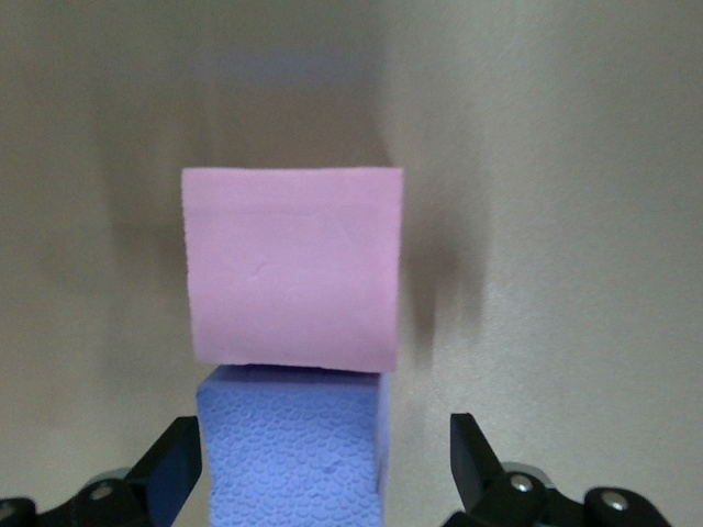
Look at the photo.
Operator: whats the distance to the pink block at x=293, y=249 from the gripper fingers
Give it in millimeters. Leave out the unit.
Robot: 78
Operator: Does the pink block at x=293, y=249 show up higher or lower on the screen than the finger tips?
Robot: higher
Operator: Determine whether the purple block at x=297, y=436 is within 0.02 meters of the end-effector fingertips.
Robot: no
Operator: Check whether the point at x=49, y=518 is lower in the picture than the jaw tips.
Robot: yes
